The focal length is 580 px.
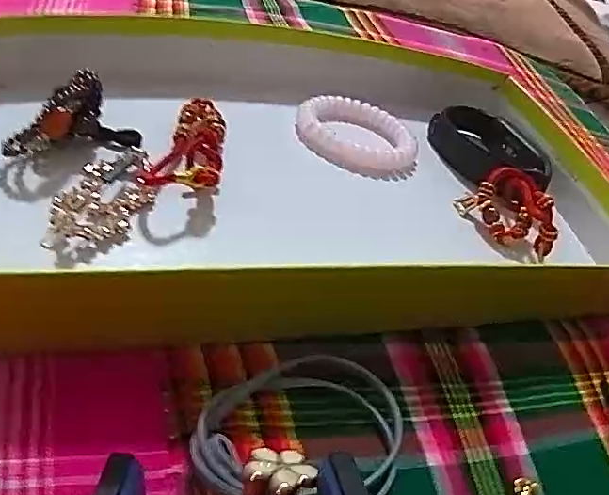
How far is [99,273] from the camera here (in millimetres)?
122

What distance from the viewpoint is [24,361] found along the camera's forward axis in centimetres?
13.4

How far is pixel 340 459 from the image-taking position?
0.361 ft

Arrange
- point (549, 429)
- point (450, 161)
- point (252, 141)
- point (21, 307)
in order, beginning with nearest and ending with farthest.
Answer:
1. point (21, 307)
2. point (549, 429)
3. point (252, 141)
4. point (450, 161)

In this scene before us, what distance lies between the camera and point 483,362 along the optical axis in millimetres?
186

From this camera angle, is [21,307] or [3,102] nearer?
[21,307]

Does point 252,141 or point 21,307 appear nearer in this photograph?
point 21,307

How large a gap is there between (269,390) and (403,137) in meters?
0.15

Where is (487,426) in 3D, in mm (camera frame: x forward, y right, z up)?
(167, 58, -54)

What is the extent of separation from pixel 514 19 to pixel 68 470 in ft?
3.00

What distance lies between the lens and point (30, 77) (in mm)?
221

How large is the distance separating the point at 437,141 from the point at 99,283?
195 mm

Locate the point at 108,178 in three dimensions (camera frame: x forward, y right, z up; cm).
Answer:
(18.9, -6.6, 2.5)

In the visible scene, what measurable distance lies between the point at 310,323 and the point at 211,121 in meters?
0.10

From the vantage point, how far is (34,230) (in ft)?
0.55

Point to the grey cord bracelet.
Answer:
(297, 424)

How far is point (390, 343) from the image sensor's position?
0.18m

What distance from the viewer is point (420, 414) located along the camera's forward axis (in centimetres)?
16.3
